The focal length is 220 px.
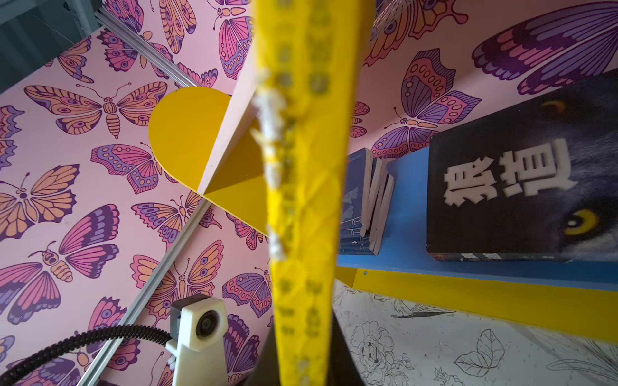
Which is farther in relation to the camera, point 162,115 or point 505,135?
point 162,115

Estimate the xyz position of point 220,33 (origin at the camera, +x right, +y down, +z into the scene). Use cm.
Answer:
(-22.4, -38.7, 58.5)

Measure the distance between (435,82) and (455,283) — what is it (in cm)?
37.1

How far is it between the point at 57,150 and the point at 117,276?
1.158ft

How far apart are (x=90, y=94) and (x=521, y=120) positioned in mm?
962

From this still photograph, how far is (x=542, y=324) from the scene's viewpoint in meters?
0.25

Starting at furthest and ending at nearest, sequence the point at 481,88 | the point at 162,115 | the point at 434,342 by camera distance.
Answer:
the point at 481,88 > the point at 162,115 > the point at 434,342

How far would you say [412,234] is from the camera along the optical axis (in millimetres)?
295

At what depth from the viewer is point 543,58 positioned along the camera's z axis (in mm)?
363

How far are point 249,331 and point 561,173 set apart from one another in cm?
78.8

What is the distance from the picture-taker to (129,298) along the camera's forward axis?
0.58 metres

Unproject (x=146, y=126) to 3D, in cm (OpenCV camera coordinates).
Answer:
(-49.5, -18.1, 69.0)

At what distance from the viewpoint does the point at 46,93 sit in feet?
1.95

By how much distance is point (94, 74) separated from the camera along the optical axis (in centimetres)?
65.5

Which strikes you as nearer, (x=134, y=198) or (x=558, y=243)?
(x=558, y=243)

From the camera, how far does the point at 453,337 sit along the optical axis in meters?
0.32

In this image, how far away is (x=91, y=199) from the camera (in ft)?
1.93
